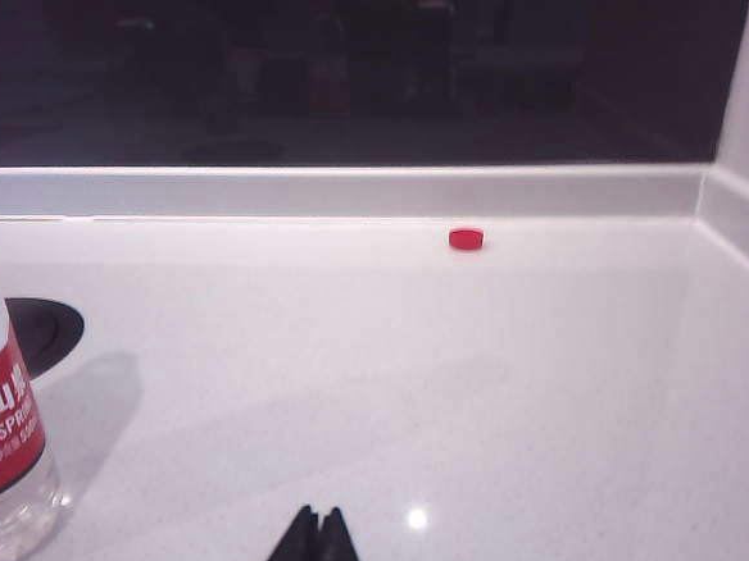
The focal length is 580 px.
Relative to the jaws, the side-to-side position of the bottle at pixel [9, 483] is 0.131 m to the left.
The gripper's remaining advance to be level with the bottle at pixel [9, 483] is 0.087 m.
